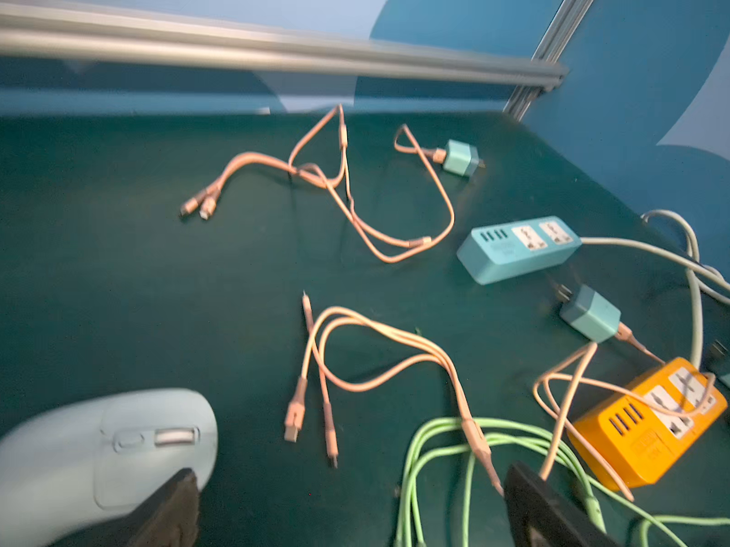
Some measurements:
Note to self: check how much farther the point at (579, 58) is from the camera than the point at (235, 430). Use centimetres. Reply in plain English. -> About 40.6 cm further away.
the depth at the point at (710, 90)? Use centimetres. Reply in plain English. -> About 49.0 cm.
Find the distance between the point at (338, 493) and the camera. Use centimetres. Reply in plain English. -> It's roughly 17.8 cm from the lens.
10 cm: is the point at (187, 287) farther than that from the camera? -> Yes.
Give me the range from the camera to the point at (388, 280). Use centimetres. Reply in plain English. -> About 29.7 cm.
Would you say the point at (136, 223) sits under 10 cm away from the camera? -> No.
